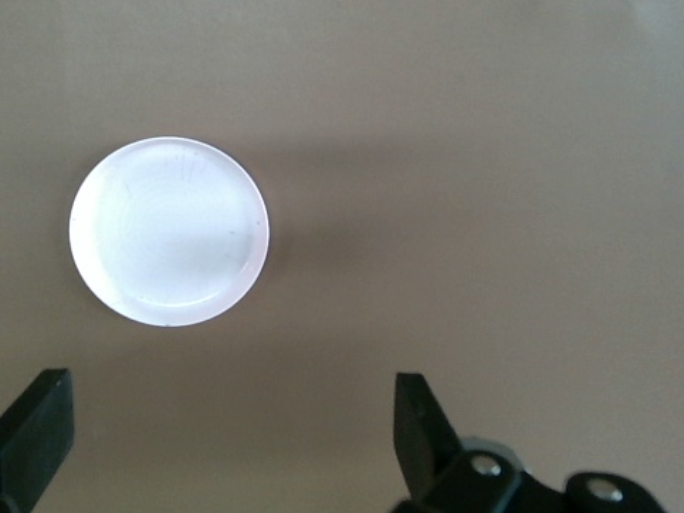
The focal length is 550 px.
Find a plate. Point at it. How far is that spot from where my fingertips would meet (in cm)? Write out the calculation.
Where the fingertips would meet: at (239, 386), depth ≈ 16.4 cm
Plate: at (169, 222), depth ≈ 53.0 cm
Forward = object depth − fingertip depth = 53.0 − 16.4 = 36.6 cm
Right of the fingertips ≈ -9.2 cm
Down from the fingertips ≈ -2.5 cm
Total distance = √(forward² + right² + down²) = √(36.6² + (-9.2)² + (-2.5)²) = 37.8 cm
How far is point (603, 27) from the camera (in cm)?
53.6
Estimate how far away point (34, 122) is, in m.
0.50
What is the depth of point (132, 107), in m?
0.51
